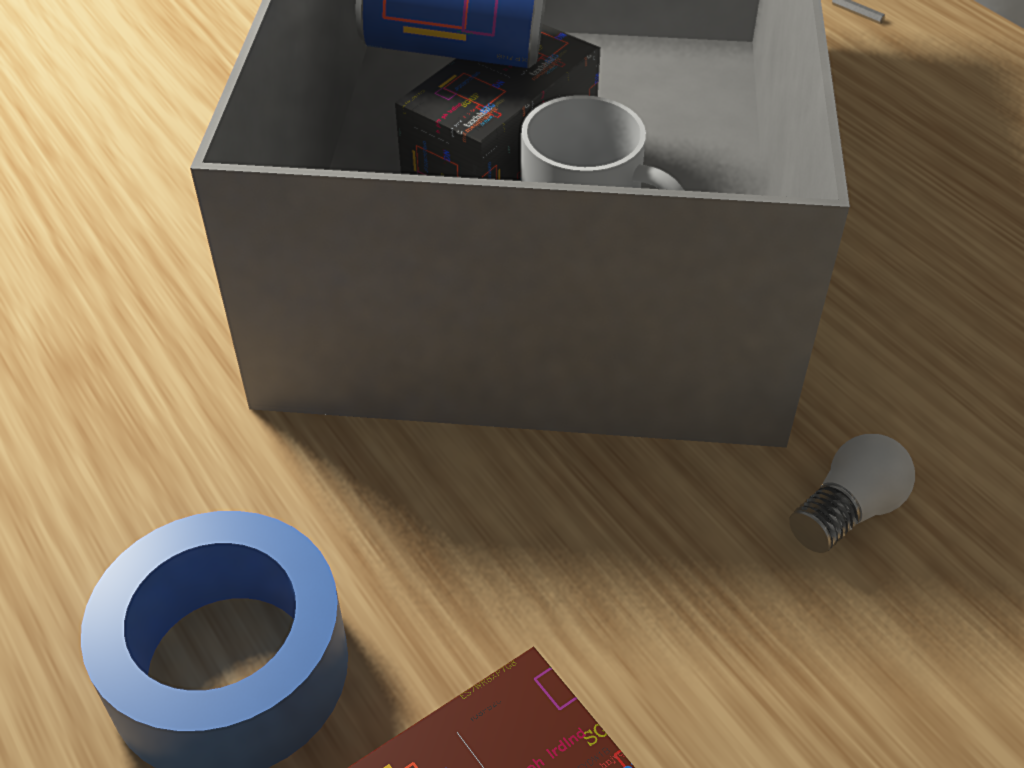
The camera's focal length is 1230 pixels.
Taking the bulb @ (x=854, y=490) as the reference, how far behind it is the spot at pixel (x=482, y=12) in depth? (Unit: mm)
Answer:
By about 110 millimeters.
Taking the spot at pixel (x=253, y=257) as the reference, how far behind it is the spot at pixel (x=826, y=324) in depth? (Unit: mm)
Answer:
By about 132 millimeters.
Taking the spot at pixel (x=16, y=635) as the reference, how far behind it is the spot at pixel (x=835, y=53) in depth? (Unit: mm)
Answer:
By about 334 millimeters.
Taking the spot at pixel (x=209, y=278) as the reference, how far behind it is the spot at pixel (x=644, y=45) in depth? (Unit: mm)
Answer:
By about 167 millimeters.
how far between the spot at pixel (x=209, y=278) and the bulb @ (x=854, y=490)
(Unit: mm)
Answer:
Estimated: 408 millimeters.
